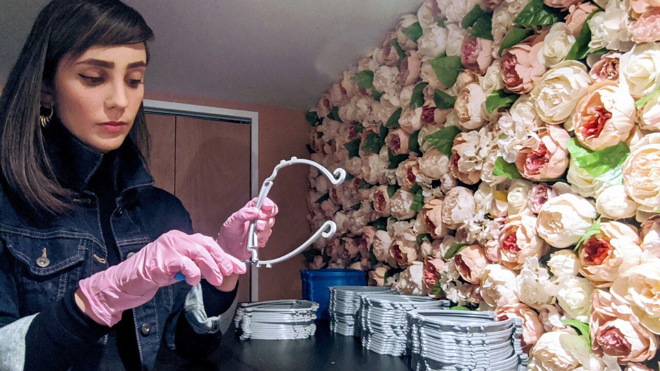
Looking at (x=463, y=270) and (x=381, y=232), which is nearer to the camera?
(x=463, y=270)

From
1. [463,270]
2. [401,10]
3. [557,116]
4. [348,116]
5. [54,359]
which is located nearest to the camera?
[54,359]

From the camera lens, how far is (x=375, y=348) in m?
1.15

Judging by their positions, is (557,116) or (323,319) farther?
(323,319)

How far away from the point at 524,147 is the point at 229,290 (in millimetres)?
695

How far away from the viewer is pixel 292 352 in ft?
3.81

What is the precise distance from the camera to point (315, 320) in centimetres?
148

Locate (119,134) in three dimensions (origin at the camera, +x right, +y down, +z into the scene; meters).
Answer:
(-0.43, -0.10, 0.92)

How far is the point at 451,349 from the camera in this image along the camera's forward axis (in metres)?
0.89

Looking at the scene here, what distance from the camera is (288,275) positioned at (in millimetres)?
1778

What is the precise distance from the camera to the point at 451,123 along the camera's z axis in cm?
118

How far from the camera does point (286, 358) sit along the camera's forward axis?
3.66 ft

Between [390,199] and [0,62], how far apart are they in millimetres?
1244

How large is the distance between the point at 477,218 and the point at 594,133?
331mm

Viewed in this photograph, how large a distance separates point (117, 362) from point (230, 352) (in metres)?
0.33

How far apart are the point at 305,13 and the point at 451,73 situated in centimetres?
47

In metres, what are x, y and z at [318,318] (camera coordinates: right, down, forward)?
(-0.04, 0.44, 1.51)

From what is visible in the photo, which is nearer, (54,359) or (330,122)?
(54,359)

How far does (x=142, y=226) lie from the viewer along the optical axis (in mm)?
988

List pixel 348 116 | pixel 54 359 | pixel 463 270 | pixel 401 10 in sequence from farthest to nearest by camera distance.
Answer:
pixel 348 116 > pixel 401 10 > pixel 463 270 > pixel 54 359

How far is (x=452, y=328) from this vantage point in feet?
2.94

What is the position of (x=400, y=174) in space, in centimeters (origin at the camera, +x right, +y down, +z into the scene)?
(21, -3, 138)

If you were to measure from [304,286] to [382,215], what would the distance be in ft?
1.19
